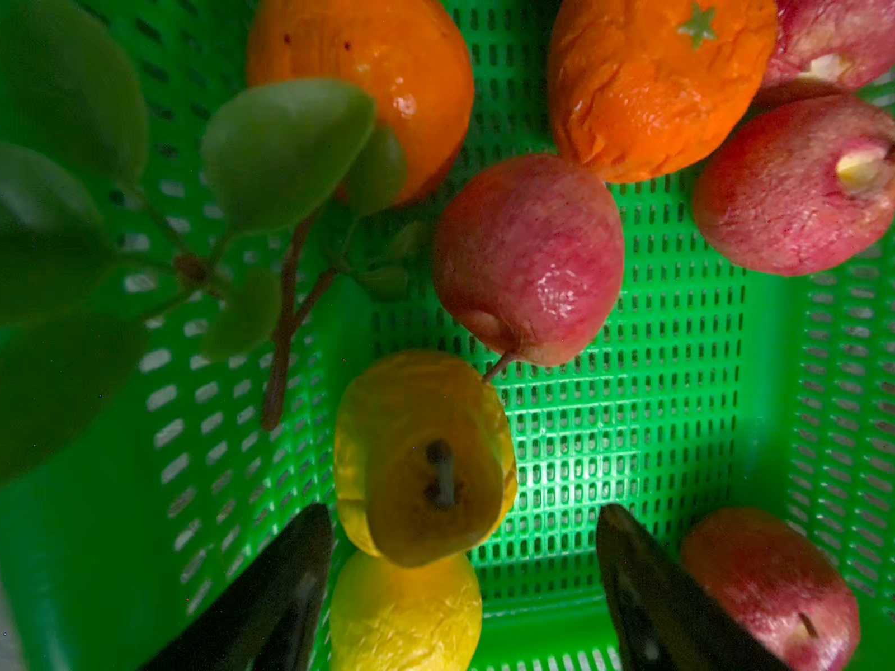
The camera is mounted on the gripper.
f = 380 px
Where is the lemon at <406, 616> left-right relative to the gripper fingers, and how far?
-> Left by 1.9 centimeters.
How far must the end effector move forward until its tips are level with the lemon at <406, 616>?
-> 0.9 centimeters.
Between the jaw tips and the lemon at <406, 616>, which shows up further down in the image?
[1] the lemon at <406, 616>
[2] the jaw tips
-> [1] the lemon at <406, 616>
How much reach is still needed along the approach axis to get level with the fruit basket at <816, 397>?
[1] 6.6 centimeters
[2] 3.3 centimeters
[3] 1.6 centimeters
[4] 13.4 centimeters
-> [1] 6.6 centimeters
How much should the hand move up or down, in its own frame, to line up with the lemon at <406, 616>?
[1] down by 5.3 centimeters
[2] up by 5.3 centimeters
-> [1] down by 5.3 centimeters
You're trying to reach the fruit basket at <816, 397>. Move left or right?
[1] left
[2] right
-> [2] right
